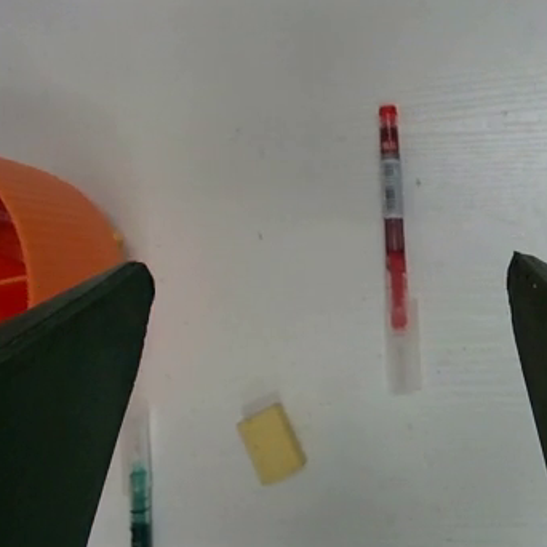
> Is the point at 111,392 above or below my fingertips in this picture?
below
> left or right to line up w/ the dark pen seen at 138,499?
left
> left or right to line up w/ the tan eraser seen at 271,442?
left
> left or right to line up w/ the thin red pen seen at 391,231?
right
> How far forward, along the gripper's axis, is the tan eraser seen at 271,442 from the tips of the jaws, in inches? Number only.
0.9
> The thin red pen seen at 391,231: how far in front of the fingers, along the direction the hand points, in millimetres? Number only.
104
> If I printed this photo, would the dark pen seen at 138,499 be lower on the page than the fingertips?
yes
